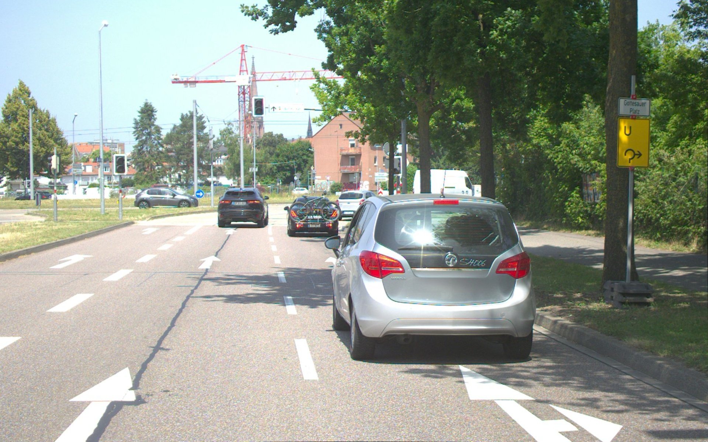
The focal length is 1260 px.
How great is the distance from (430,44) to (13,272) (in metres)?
9.61

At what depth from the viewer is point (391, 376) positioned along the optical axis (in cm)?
1105

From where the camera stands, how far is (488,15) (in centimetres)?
2699

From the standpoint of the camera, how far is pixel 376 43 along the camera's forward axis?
1405 inches

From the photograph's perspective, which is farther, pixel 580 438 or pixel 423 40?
pixel 423 40

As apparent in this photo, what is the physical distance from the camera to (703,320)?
47.2ft

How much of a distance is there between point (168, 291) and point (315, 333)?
604 centimetres

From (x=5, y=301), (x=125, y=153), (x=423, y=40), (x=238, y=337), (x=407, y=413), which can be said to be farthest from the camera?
(x=125, y=153)

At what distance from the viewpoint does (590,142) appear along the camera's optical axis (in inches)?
1513

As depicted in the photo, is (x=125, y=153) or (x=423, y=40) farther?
(x=125, y=153)

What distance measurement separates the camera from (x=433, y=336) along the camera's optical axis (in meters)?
10.8

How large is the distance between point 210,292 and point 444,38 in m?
8.41

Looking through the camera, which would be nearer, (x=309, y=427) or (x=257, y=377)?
(x=309, y=427)

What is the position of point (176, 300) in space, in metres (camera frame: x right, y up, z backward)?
(-2.55, -1.22, -18.37)

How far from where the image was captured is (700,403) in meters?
9.66

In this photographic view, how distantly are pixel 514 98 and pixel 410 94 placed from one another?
9011 mm

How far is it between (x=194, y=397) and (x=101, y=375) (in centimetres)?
150

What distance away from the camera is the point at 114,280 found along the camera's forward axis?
22.2 meters

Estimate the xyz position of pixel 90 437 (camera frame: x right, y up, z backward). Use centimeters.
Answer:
(-166, -140, -804)

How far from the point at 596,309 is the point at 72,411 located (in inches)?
336

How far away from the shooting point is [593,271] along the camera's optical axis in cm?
2341

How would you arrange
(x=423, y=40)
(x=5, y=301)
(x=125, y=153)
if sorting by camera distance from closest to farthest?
1. (x=5, y=301)
2. (x=423, y=40)
3. (x=125, y=153)

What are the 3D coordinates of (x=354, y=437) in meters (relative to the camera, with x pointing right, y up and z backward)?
(0.02, -1.42, -8.19)
